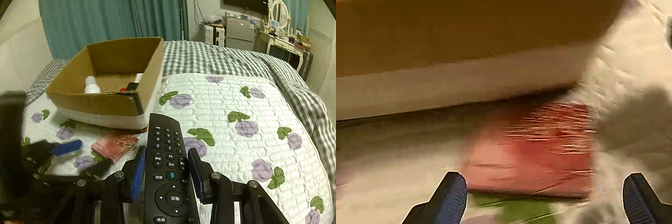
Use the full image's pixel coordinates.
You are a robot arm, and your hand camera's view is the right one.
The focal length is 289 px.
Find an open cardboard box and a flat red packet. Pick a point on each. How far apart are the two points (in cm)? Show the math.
Open cardboard box: pixel (423, 17), depth ≈ 8.6 cm
Flat red packet: pixel (535, 148), depth ≈ 15.0 cm
Offset across the image ≈ 6.3 cm
Depth offset = 15.0 − 8.6 = 6.4 cm
Total distance = √(offset across the image² + depth offset²) = √(6.3² + 6.4²) = 9.0 cm
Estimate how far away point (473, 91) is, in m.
0.133
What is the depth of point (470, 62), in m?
0.113
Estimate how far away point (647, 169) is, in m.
0.147
